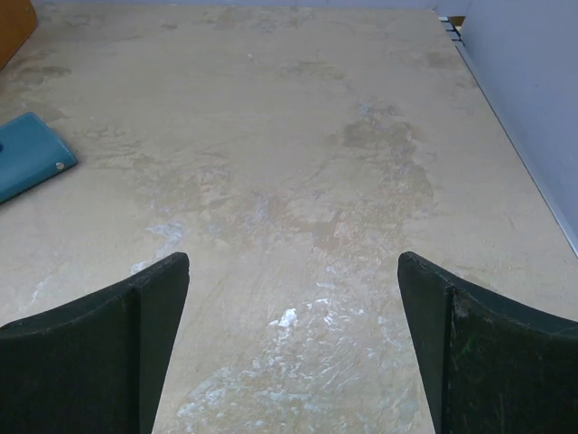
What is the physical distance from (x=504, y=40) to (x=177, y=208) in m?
0.462

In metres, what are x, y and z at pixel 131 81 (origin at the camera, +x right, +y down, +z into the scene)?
(-0.193, -0.165, 0.415)

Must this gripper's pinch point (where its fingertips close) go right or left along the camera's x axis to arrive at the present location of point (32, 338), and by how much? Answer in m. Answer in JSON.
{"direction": "left", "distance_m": 0.046}

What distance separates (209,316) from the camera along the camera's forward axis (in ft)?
0.845

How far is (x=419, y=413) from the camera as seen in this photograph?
227 millimetres

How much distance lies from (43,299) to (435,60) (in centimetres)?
51.1

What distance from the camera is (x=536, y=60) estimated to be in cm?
40.0

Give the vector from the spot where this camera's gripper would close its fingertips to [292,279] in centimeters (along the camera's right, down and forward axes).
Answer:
(-0.1, 2.9, 12.7)

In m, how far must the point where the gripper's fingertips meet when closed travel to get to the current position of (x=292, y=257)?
0.139

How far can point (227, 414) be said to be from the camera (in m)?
0.222

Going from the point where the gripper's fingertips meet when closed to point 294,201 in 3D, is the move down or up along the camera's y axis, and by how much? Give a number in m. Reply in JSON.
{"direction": "up", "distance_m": 0.034}

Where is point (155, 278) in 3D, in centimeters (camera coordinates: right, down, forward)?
(-4.5, 1.8, 11.5)

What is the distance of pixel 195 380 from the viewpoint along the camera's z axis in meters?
0.232

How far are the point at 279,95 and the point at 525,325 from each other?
1.260ft

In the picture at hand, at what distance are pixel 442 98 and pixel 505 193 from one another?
0.488 ft

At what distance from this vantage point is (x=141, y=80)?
41.9 centimetres

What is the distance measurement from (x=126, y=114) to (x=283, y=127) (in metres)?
0.170

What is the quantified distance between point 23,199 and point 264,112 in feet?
0.801

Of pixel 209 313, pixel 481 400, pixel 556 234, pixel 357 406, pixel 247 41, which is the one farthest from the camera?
pixel 247 41

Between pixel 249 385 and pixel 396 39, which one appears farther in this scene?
pixel 396 39

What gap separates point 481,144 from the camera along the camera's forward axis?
1.238 ft

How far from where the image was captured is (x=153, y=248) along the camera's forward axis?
288 millimetres

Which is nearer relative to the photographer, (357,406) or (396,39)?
(357,406)

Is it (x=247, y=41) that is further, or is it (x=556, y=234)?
(x=247, y=41)

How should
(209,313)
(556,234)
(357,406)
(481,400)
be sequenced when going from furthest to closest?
(556,234) > (209,313) > (357,406) > (481,400)

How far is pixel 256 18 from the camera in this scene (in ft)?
1.708

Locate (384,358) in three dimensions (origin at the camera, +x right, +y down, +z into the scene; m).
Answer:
(0.062, 0.095, 0.246)
